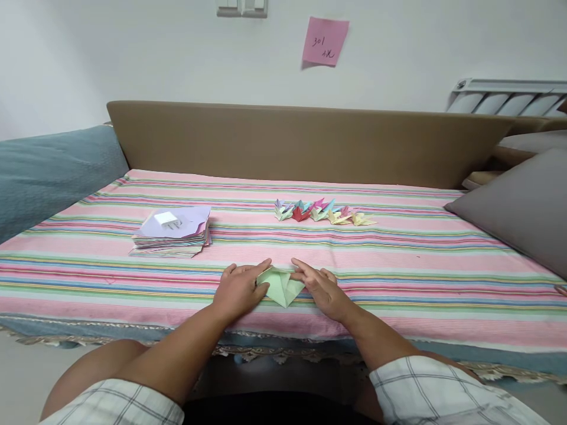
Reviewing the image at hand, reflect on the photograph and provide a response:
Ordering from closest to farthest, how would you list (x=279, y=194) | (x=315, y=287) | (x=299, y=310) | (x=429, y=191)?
(x=315, y=287) → (x=299, y=310) → (x=279, y=194) → (x=429, y=191)

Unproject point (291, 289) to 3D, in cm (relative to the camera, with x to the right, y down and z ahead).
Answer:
(1.2, 19.0, 35.2)

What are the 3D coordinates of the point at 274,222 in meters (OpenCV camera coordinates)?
(-0.029, 0.040, 0.551)

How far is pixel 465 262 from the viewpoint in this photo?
19.12 inches

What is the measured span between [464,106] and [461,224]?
0.695 meters

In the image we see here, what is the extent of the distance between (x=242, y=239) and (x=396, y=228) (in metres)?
0.442

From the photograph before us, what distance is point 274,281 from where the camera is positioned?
370mm

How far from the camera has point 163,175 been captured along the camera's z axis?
0.758 m

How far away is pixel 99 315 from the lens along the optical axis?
0.310 m

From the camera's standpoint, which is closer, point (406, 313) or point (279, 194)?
point (406, 313)

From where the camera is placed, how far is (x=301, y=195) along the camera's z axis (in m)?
0.644

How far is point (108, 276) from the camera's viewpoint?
333 millimetres

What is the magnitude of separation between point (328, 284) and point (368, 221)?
34.5 centimetres

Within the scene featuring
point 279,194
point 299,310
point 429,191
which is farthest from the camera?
point 429,191

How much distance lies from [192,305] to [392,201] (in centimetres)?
78.5

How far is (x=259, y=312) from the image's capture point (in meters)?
0.327

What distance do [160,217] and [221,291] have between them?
9.98 inches

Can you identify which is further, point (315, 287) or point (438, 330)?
point (438, 330)

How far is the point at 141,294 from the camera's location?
1.039ft

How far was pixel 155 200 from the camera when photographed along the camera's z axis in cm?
57.5

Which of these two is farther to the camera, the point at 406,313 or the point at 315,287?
the point at 406,313

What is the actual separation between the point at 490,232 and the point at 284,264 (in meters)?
0.641

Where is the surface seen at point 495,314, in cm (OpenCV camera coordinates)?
(36.6, 23.7, 37.4)
